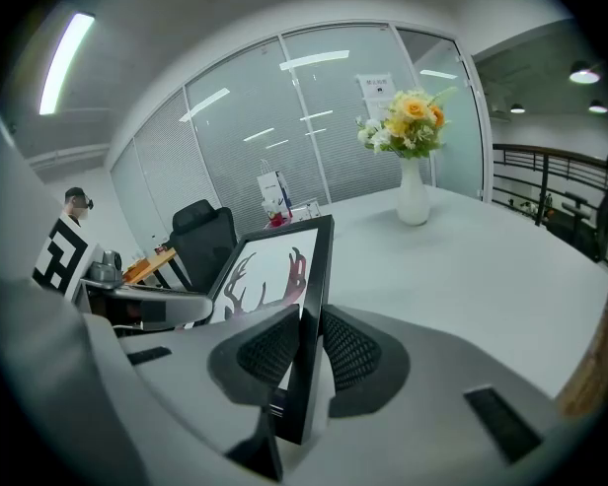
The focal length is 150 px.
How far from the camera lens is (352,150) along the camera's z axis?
3.467ft

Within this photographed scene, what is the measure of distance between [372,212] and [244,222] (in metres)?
1.237

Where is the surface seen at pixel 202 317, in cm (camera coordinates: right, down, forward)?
(-10.4, 7.7, 12.8)

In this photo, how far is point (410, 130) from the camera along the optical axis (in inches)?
8.34

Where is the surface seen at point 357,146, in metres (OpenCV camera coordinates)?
(0.439, -0.797, 1.035)

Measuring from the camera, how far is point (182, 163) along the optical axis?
3.815 feet

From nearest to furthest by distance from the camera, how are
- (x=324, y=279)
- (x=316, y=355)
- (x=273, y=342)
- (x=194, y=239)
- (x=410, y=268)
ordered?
1. (x=273, y=342)
2. (x=316, y=355)
3. (x=324, y=279)
4. (x=410, y=268)
5. (x=194, y=239)

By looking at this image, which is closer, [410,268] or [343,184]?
[410,268]

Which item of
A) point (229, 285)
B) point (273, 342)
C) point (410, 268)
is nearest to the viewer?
point (273, 342)

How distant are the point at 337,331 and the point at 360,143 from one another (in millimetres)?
1354

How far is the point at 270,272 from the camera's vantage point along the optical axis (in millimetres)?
154

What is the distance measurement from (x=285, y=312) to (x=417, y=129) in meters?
0.366

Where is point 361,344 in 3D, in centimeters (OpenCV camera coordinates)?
(2.9, 5.3, 6.5)

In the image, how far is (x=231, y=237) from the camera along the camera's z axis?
994 millimetres

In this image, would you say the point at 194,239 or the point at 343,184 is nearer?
the point at 194,239

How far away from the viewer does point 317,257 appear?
141mm

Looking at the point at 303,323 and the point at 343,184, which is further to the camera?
the point at 343,184

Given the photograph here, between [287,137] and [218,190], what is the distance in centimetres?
82.3

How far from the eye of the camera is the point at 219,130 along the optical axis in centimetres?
102.9

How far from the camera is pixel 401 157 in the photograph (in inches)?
11.69

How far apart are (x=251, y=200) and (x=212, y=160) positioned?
549mm

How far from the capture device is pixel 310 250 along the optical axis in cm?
15.0

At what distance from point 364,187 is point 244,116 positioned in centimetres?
122.6
